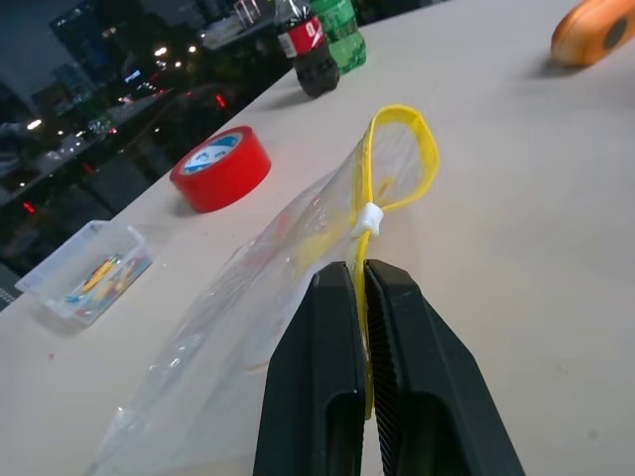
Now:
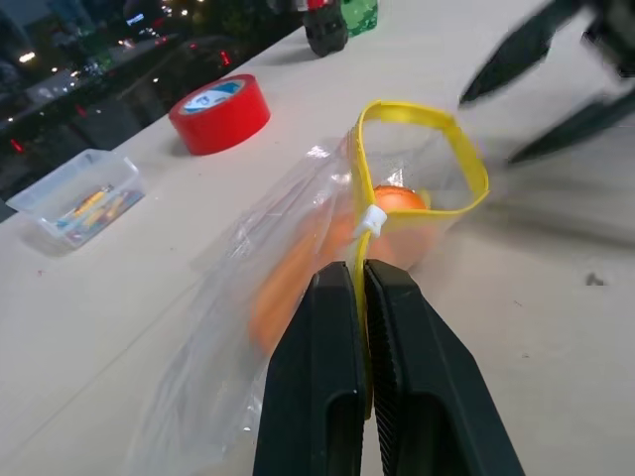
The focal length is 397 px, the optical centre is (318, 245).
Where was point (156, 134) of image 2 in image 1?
[158, 196]
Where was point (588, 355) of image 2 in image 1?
out of view
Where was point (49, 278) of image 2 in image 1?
[61, 361]
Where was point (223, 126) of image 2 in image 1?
[224, 182]
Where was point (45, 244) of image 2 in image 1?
[56, 322]
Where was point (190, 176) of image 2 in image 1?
[196, 236]
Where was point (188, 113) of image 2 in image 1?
[188, 173]
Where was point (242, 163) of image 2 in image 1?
[247, 218]
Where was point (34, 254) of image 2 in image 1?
[46, 334]
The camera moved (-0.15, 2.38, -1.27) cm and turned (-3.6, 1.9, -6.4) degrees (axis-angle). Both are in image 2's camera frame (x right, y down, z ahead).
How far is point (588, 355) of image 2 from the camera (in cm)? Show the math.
Match in image 1: out of view, so can't triangulate
Depth ≈ 14.9 cm
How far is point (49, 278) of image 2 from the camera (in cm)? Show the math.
Match in image 1: (61, 361)
Lens distortion: small
Corrected for the turn = (61, 361) rotated by (3.6, -1.9, 6.4) degrees = (36, 307)
Disparity in y = 307 - 278 = 29 px
Pixels from centre = 307 - 245 = 62 px
Depth = (focal length × move down - pixels from centre × move ahead) / disparity = (397 × 2.38 - 62 × (-1.27)) / 29 = (944.86 - (-78.74)) / 29 = 1023.6 / 29 = 35.3 cm
